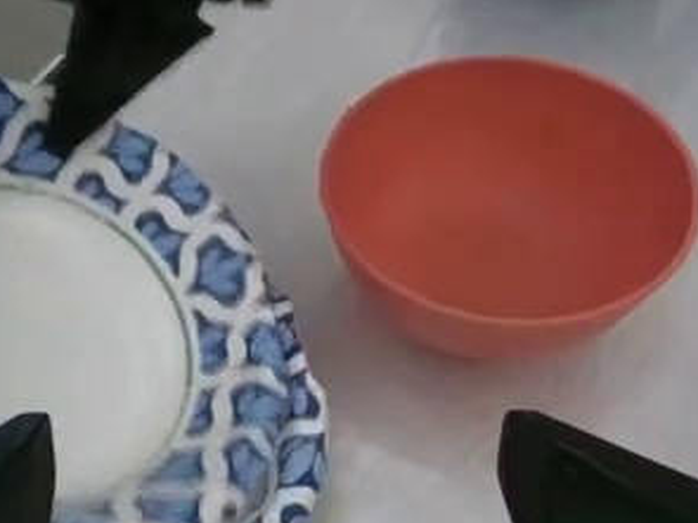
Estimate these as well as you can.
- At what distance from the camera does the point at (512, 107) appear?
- 39.3 cm
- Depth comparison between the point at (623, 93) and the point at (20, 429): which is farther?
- the point at (623, 93)
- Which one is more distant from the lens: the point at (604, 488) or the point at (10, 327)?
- the point at (10, 327)
